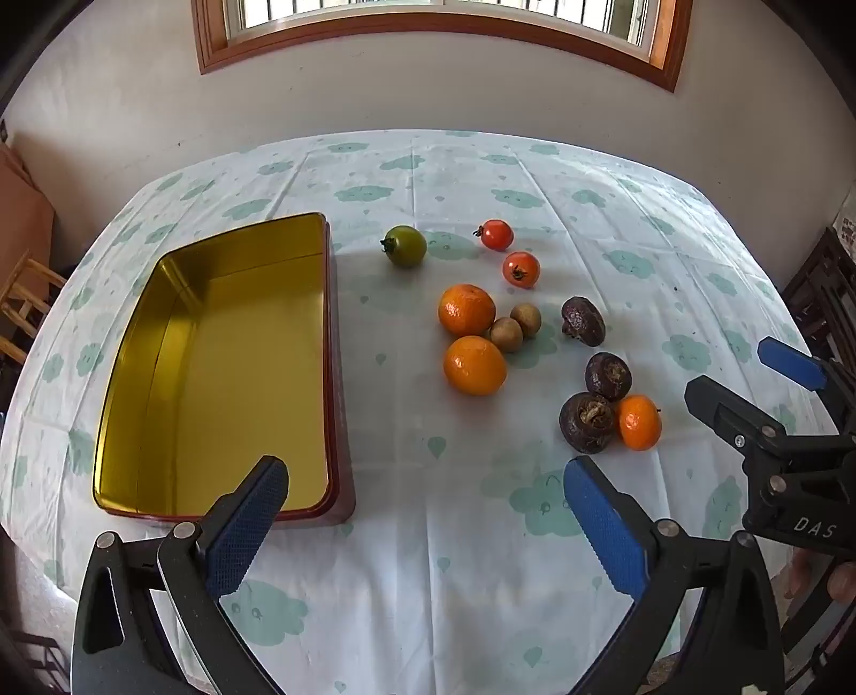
Looking at the picture, what's the actual width of the green tomato located at (x=402, y=245)? Measure in mm.
=> 38 millimetres
Quick one: depth of the dark brown round fruit located at (x=587, y=418)? Measure in mm.
=> 182 millimetres
Is the gold tin tray located at (x=227, y=370) farther from the camera than the green tomato located at (x=402, y=245), or is it the other way around?
=> The green tomato
